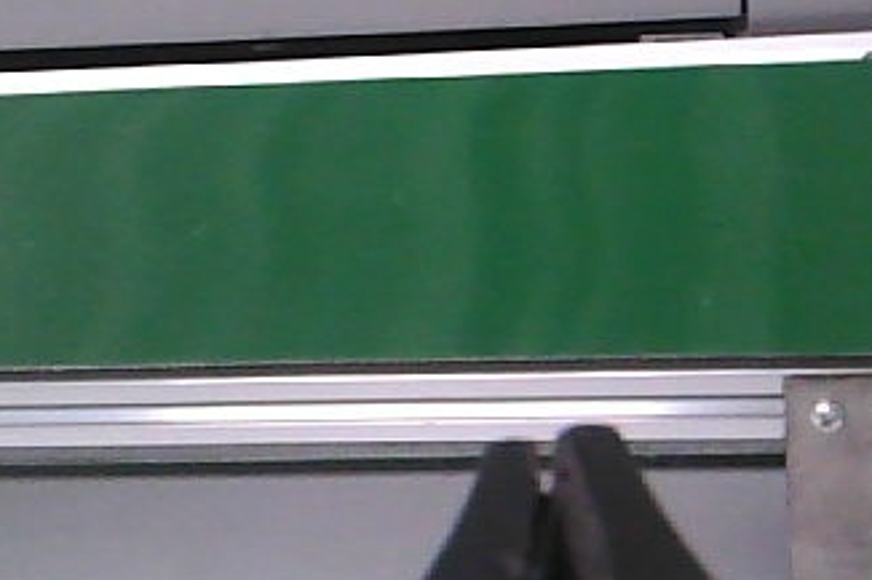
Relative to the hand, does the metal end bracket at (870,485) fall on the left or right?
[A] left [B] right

B

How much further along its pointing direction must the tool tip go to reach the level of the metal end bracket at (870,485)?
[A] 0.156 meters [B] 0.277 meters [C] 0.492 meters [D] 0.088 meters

A

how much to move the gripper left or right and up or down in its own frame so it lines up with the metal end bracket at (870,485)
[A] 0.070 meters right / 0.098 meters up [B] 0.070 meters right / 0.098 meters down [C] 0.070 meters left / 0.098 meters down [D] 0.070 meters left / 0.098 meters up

B

